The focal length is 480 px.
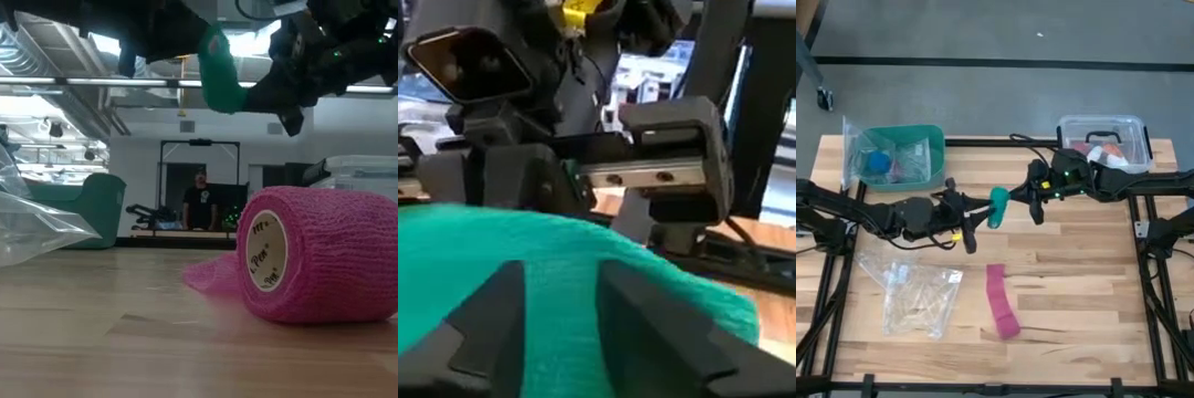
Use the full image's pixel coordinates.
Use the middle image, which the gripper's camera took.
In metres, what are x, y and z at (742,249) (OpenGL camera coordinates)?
(0.187, -0.066, -0.675)

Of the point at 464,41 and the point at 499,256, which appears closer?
the point at 499,256

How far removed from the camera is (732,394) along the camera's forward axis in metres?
0.055

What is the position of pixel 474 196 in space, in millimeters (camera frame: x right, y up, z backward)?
(-54, 1, -204)

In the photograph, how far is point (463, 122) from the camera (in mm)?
209

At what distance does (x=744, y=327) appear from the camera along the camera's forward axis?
101mm

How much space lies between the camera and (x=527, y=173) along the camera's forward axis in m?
0.196

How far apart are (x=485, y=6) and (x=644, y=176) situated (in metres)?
0.099

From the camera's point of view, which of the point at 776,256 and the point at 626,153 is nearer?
the point at 626,153

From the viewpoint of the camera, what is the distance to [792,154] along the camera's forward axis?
2887 millimetres

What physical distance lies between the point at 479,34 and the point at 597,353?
133mm

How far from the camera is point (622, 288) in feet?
0.289

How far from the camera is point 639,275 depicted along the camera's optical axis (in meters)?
0.097

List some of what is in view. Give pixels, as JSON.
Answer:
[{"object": "bunched bandage", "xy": [555, 325]}]

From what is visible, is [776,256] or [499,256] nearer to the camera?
[499,256]

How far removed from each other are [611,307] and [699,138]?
12.8 cm

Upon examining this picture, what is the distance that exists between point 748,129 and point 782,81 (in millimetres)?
92

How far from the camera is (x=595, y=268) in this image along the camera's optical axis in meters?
0.105
